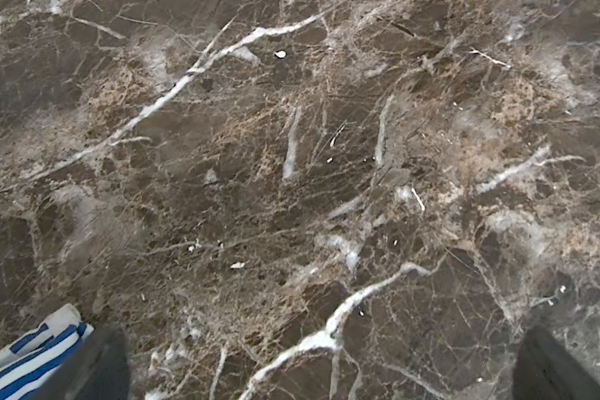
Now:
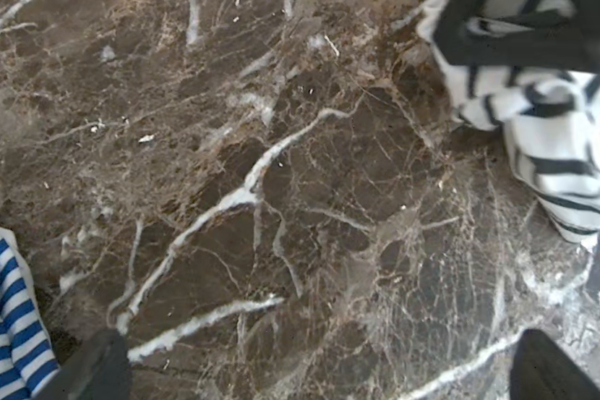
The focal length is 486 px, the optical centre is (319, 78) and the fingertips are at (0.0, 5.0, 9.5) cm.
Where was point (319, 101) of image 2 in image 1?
[402, 253]
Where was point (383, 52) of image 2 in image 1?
[467, 213]
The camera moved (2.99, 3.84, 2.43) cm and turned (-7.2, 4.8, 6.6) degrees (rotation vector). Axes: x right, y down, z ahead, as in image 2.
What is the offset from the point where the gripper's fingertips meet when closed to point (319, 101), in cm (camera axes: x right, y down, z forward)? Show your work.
In image 1: (402, 253)
Lens distortion: small, but non-square pixels can throw off triangulation
Depth by eye ≈ 24.3 cm
Right of the camera = (x - centre x) · depth / focal length = (319 - 319) · 24.3 / 486 = 0.0 cm
Down from the camera = (y - centre y) · depth / focal length = (101 - 78) · 24.3 / 486 = 1.1 cm
Offset = (right, down, depth) - fingertips = (0.0, 1.1, 24.3) - (0.0, 5.0, 9.5) = (0.0, -3.9, 14.8) cm
Between the fingers? no
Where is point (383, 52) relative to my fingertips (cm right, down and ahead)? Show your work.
In image 1: (467, 213)
Lens distortion: small, but non-square pixels can throw off triangulation
Depth by eye ≈ 24.8 cm
Right of the camera = (x - centre x) · depth / focal length = (383 - 319) · 24.8 / 486 = 3.3 cm
Down from the camera = (y - centre y) · depth / focal length = (52 - 78) · 24.8 / 486 = -1.3 cm
Offset = (right, down, depth) - fingertips = (3.3, -1.3, 24.8) - (0.0, 5.0, 9.5) = (3.3, -6.3, 15.3) cm
Between the fingers? no
